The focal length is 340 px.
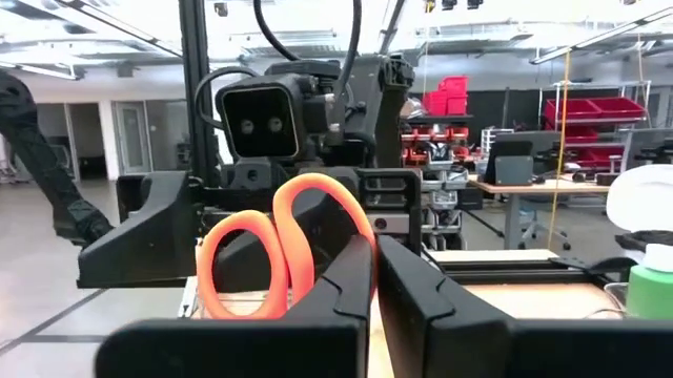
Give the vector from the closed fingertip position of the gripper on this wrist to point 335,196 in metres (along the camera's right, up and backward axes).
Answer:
(-0.011, 0.016, -0.001)

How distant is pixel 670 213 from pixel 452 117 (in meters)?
1.234

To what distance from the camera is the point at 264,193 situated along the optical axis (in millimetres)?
199

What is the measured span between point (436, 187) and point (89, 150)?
4.957 m

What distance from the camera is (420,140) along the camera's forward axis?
220.6 centimetres

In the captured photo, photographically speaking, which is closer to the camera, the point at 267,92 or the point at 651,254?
the point at 267,92

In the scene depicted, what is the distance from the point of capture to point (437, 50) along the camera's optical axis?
471.7 cm

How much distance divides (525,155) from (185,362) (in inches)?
96.47

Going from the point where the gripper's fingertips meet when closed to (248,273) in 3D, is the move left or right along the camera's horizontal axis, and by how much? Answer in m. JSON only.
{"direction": "left", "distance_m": 0.043}

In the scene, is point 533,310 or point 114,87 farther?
point 114,87

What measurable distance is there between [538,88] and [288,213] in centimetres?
547.7

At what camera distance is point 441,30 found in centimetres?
444.6

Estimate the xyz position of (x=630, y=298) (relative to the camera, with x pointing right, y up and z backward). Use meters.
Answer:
(0.318, -0.118, -0.365)

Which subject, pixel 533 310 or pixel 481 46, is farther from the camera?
pixel 481 46

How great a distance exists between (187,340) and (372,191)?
0.156 m

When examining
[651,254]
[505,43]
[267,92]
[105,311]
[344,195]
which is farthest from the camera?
[505,43]

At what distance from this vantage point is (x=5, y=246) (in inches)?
140.71

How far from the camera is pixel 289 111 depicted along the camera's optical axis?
197 millimetres

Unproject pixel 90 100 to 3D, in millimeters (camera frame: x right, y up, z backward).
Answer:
(-3541, 1294, -4800)

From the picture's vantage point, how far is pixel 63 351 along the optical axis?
1864 millimetres

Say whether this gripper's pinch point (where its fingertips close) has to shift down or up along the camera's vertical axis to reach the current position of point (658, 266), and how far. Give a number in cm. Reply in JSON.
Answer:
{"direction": "down", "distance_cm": 6.0}

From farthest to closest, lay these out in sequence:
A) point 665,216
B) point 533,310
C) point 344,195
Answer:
point 665,216
point 533,310
point 344,195

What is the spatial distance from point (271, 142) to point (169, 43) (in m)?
5.356

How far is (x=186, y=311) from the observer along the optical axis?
57.3cm

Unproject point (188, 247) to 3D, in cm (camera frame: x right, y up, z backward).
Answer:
(-8.2, -3.1, -18.5)

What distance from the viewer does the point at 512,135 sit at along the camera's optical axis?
7.072ft

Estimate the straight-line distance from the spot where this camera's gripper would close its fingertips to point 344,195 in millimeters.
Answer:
19
